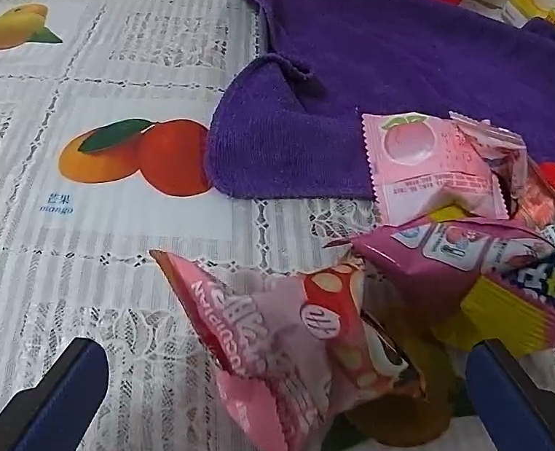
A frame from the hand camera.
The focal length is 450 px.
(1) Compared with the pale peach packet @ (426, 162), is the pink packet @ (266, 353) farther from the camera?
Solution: no
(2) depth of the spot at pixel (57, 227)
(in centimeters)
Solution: 18.4 cm
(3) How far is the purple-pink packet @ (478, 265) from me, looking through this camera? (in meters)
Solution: 0.138 m
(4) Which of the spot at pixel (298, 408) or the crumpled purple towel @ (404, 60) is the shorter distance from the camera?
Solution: the spot at pixel (298, 408)
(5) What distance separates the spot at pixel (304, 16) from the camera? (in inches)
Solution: 12.7 in
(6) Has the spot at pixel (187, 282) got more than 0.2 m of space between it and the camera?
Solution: no
